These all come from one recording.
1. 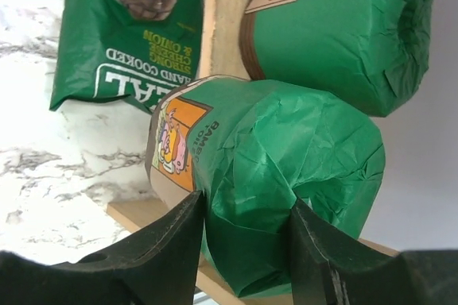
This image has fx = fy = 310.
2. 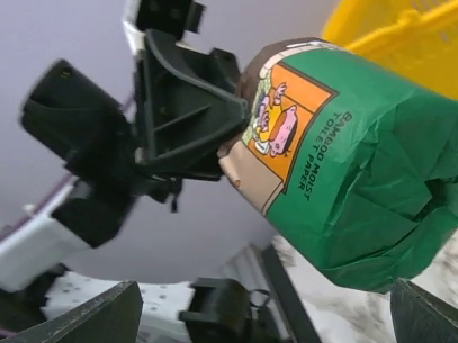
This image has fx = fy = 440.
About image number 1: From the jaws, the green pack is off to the right as seen in the photo.
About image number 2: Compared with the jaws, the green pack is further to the right in the image.
